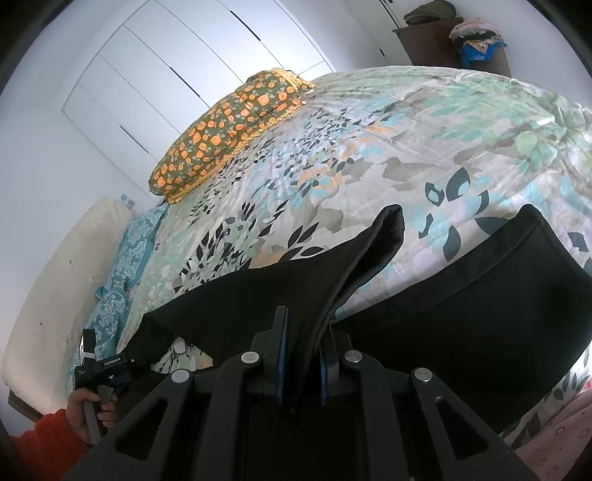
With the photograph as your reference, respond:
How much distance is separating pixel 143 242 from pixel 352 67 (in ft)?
9.458

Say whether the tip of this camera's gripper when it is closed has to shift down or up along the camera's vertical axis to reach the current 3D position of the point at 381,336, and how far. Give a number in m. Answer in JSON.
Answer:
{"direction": "down", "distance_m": 0.030}

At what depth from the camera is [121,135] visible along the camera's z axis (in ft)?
5.256

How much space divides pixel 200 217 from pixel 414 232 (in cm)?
71.0

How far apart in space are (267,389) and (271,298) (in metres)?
0.206

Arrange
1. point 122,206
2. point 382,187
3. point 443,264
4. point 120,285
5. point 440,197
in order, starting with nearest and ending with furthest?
point 443,264 → point 440,197 → point 382,187 → point 120,285 → point 122,206

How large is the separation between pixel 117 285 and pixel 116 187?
5.213ft

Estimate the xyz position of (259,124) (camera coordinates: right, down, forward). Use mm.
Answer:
(-182, -602, 927)

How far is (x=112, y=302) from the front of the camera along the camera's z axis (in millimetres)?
751

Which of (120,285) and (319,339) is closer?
(319,339)

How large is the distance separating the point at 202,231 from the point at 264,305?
458 millimetres

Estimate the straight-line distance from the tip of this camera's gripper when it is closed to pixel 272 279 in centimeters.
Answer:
16.2

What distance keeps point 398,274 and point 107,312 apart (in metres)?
1.119

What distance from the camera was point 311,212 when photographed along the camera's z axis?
0.353m

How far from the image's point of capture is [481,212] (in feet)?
0.561

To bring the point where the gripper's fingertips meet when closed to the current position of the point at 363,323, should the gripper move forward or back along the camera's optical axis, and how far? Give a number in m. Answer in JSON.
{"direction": "forward", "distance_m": 0.054}

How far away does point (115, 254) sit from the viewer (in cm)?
119.5

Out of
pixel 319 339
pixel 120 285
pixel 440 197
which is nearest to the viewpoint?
pixel 319 339

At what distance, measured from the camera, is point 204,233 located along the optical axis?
0.611m

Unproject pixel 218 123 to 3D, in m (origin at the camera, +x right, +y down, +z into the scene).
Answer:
(-0.372, -0.606, 0.882)

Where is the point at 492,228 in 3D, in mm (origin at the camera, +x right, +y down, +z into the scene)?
(183, -24, 156)

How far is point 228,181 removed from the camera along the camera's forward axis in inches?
31.07

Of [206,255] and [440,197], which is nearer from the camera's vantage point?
[440,197]

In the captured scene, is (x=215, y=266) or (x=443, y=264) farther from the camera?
(x=215, y=266)

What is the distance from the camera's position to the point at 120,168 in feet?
5.947

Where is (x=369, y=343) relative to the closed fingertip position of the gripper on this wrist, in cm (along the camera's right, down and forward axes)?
(5.7, 3.6, 4.0)

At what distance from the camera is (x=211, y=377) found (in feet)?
0.236
